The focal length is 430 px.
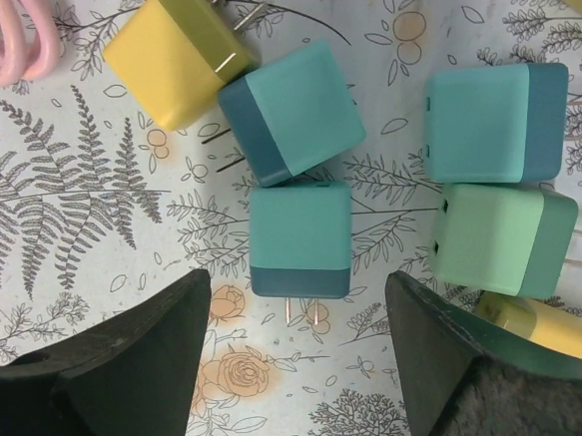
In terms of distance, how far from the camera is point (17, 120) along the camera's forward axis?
0.663ft

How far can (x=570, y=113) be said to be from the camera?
0.170m

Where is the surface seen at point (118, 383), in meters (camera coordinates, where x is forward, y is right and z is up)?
(0.075, -0.030, -0.029)

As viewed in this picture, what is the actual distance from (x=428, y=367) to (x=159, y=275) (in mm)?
149

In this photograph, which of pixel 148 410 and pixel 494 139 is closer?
pixel 148 410

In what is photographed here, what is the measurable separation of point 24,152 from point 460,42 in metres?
0.200

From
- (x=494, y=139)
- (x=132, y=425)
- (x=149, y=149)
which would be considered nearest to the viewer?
(x=132, y=425)

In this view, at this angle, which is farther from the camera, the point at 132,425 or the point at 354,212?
the point at 354,212

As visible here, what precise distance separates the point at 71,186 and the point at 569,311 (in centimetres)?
23.7

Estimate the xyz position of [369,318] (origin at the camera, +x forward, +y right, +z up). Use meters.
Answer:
(0.202, 0.037, -0.048)

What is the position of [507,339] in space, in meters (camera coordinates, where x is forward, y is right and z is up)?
(0.086, 0.044, -0.025)

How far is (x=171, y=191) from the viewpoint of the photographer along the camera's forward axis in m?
0.200

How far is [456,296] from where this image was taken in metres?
0.194

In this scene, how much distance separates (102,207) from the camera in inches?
8.14

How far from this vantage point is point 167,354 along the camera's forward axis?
0.102 m

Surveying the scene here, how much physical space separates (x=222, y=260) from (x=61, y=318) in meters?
0.095

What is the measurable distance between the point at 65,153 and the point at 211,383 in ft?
0.439

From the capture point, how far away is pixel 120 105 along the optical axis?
0.194 m

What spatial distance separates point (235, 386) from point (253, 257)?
8.7 centimetres

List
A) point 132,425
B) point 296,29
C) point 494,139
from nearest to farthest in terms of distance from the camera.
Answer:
1. point 132,425
2. point 494,139
3. point 296,29

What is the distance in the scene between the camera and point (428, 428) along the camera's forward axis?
0.099 meters

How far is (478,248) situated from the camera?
16.1cm
